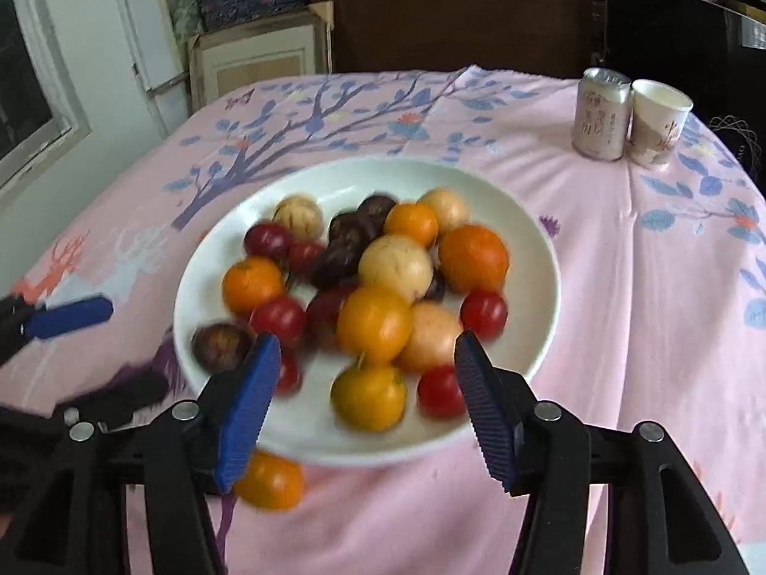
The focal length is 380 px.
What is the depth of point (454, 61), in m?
1.06
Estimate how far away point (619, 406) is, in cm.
16.5
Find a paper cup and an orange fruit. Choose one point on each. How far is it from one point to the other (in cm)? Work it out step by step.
Paper cup: at (662, 109), depth ~ 27.1 cm
Orange fruit: at (473, 255), depth ~ 21.8 cm
Difference across the image ~ 26.9 cm
Depth difference = 27.1 - 21.8 = 5.3 cm
Distance = sqrt(difference across the image**2 + depth difference**2) = sqrt(26.9**2 + 5.3**2) = 27.4 cm
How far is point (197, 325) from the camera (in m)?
0.23
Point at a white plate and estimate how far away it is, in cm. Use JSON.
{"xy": [300, 429], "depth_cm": 18.3}
